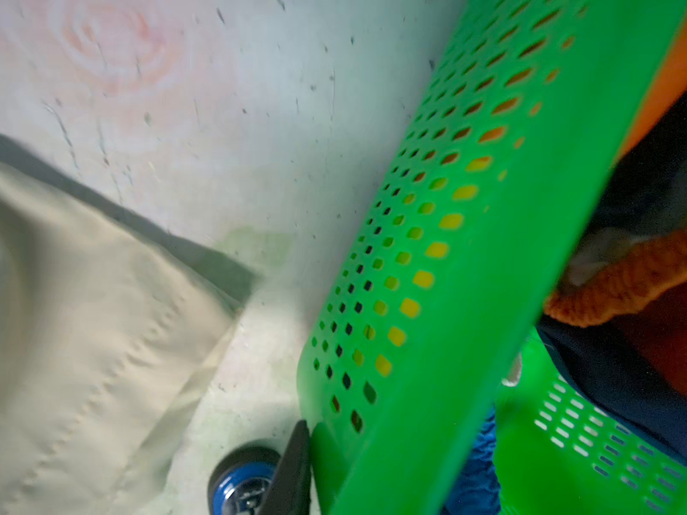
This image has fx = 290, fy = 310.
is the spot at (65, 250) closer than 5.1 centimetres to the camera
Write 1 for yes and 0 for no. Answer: 0
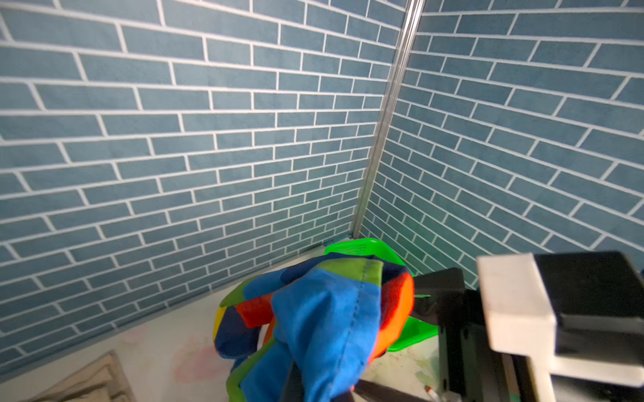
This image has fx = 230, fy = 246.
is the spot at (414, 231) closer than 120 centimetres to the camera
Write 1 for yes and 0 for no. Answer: 1
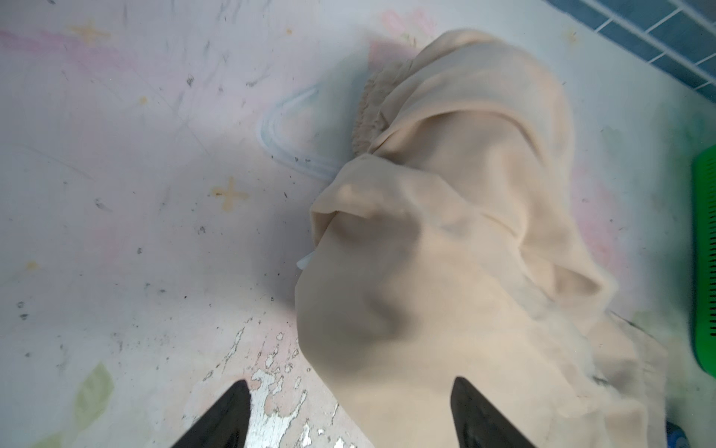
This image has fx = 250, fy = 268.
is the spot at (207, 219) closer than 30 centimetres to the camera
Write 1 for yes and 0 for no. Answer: 1
